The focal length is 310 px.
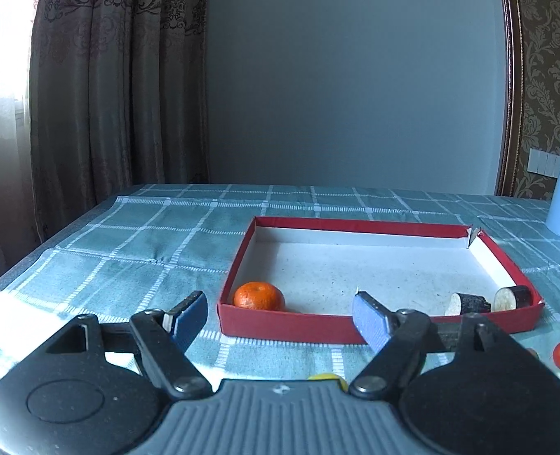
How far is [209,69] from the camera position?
118.1 cm

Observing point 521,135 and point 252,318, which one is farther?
point 521,135

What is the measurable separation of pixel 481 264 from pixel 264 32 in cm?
115.8

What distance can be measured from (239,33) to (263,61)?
6.71 inches

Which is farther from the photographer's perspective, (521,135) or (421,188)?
(421,188)

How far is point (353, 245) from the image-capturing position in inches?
15.47

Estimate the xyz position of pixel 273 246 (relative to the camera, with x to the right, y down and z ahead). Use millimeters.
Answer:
(-8, 23, 390)

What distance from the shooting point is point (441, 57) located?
2.998 feet

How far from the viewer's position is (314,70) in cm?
108.4

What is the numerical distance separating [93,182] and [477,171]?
133.5 cm

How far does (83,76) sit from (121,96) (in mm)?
138

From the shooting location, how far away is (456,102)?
955 millimetres

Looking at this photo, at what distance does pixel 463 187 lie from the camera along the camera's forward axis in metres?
1.064

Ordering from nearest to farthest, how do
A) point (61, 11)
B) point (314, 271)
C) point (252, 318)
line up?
point (252, 318), point (314, 271), point (61, 11)

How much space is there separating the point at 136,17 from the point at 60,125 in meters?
0.421

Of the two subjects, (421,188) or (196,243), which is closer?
(196,243)

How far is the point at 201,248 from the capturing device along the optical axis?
38.0 centimetres

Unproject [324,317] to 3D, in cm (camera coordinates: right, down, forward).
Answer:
(3.3, 6.7, 22.1)

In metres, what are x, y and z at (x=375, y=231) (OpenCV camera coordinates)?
(0.125, 0.005, 0.391)

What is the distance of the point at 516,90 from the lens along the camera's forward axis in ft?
2.506

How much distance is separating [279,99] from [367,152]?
40.8 centimetres

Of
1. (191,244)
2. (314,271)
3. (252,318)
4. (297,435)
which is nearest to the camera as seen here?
(297,435)

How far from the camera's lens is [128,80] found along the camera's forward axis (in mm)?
796
